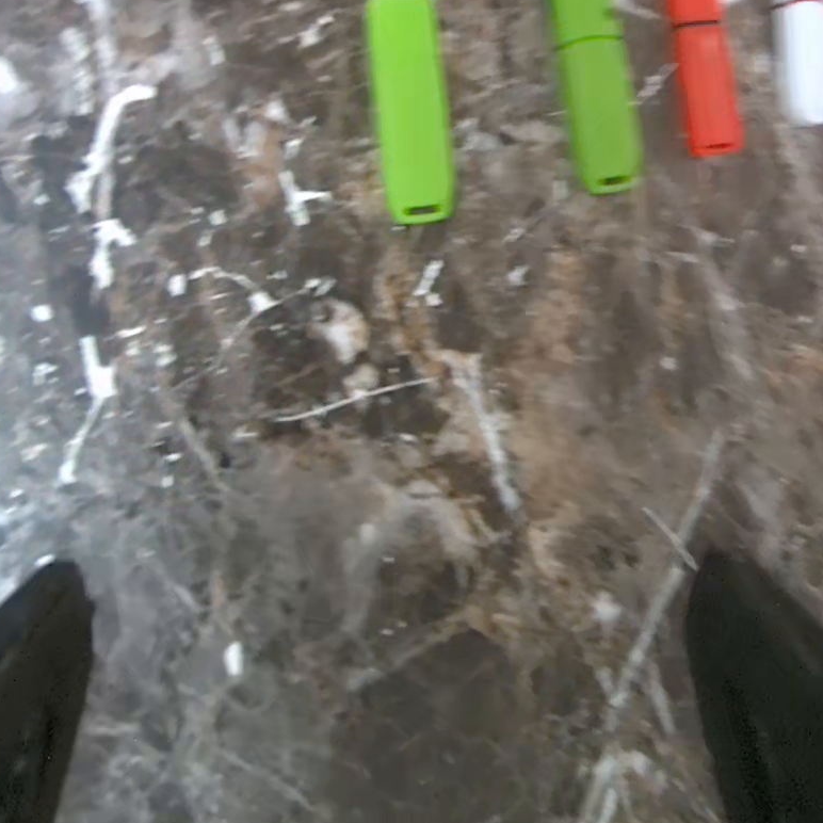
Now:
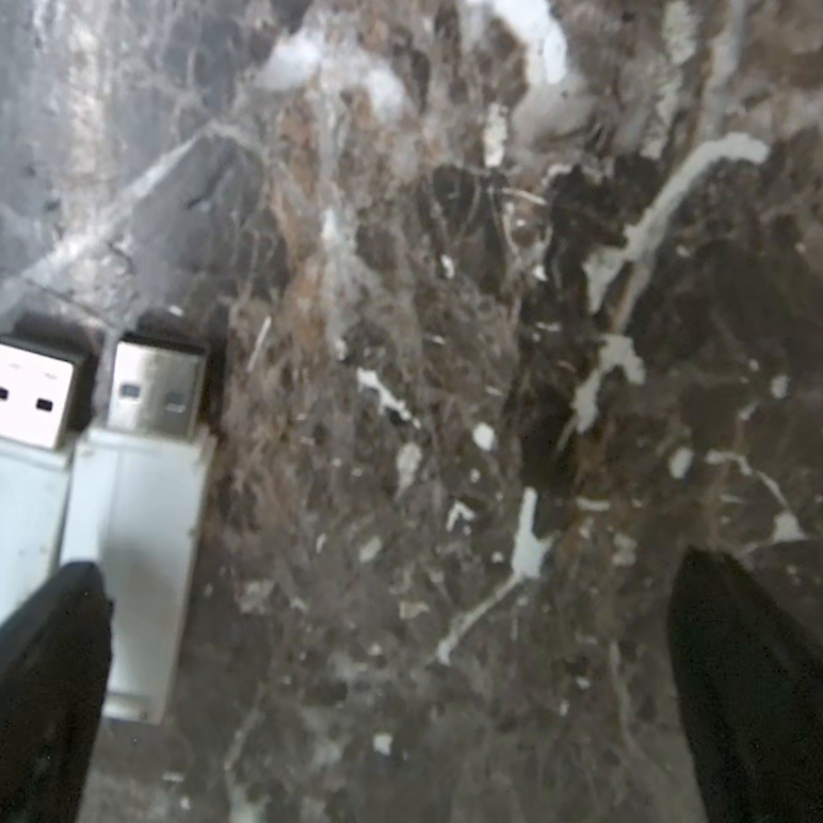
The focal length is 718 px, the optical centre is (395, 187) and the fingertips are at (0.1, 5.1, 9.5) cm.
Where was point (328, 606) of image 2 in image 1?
out of view
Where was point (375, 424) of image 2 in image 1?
out of view
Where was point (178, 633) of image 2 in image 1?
out of view
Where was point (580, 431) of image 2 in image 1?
[104, 287]
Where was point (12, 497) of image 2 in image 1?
out of view
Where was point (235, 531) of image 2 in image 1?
out of view
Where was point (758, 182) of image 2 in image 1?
[155, 108]
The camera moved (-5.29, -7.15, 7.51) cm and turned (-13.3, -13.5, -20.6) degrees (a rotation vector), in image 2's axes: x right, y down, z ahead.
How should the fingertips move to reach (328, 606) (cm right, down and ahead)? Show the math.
Match in image 1: out of view, so can't triangulate
Estimated depth ≈ 11.2 cm
Right of the camera ≈ -1.1 cm
Down from the camera ≈ 6.1 cm
From the fingertips = (right, down, depth) - fingertips = (-1.1, 6.1, 11.2) - (0.1, 5.1, 9.5) = (-1.2, 1.0, 1.7) cm
If I closed now, would that point be between the fingertips? maybe
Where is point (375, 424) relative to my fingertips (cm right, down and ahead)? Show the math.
Match in image 1: out of view, so can't triangulate
Estimated depth ≈ 10.7 cm
Right of the camera ≈ -0.3 cm
Down from the camera ≈ 3.3 cm
From the fingertips = (right, down, depth) - fingertips = (-0.3, 3.3, 10.7) - (0.1, 5.1, 9.5) = (-0.4, -1.8, 1.2) cm
If I closed now, would that point be between the fingertips? no
